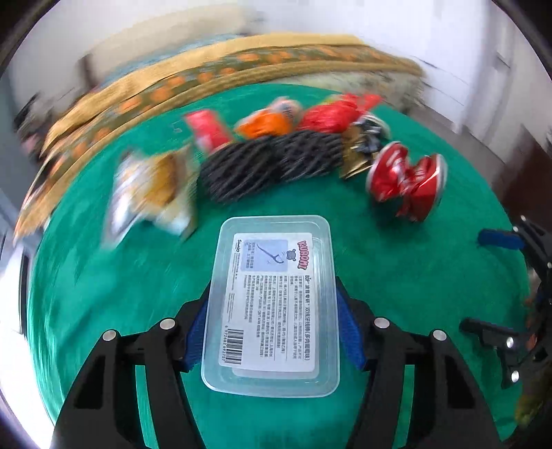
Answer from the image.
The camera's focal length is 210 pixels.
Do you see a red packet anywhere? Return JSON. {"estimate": true}
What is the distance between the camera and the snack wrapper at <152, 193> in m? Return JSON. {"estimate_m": 0.138}
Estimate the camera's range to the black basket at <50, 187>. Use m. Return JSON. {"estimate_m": null}
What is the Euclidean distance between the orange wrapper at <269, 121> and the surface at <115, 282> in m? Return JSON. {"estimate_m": 0.197}
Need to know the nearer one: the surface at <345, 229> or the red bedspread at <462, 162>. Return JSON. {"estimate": null}
